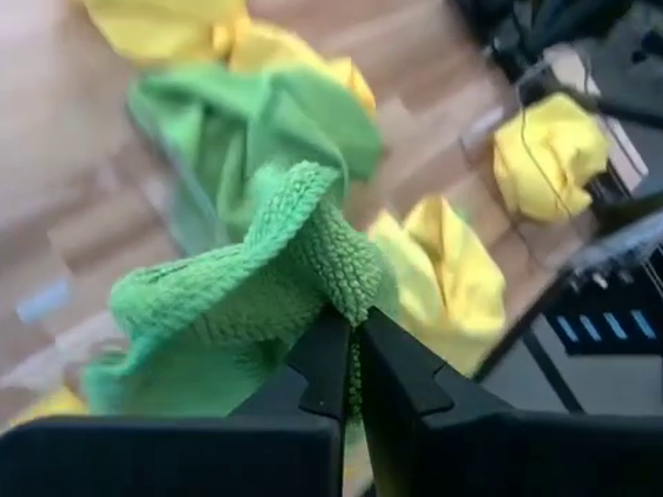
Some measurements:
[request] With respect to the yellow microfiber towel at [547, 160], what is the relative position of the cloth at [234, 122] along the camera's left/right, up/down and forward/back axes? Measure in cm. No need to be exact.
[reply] 36 centimetres to the left / 2 centimetres up / 11 centimetres back.
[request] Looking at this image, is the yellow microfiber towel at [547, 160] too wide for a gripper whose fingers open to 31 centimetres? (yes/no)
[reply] No.
